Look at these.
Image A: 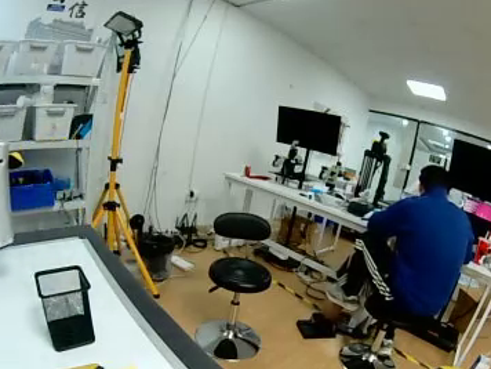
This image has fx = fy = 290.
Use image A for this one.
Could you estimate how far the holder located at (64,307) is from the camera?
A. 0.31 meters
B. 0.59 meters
A. 0.31 meters
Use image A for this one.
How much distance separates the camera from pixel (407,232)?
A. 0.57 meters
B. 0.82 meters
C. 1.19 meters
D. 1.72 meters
C. 1.19 meters
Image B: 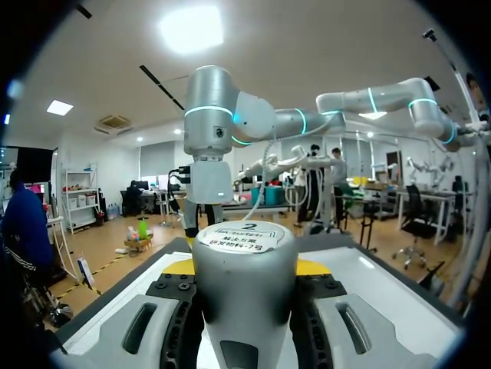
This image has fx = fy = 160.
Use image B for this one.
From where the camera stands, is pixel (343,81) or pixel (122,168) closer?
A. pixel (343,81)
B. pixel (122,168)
A. pixel (343,81)
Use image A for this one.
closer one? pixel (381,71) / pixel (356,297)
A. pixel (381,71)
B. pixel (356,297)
B. pixel (356,297)
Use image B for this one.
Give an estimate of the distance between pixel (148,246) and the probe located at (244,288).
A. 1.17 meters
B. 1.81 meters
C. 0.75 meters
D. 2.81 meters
D. 2.81 meters
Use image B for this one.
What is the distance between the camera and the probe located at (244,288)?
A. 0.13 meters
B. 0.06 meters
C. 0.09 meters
B. 0.06 meters
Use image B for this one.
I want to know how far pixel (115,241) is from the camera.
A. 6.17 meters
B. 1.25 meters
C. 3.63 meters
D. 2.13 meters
D. 2.13 meters
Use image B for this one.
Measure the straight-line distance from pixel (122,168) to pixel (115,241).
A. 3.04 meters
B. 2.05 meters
A. 3.04 meters
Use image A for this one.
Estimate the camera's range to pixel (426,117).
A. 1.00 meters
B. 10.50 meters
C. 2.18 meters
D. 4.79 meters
D. 4.79 meters
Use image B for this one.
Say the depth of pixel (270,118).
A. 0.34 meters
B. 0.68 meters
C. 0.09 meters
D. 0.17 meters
A. 0.34 meters
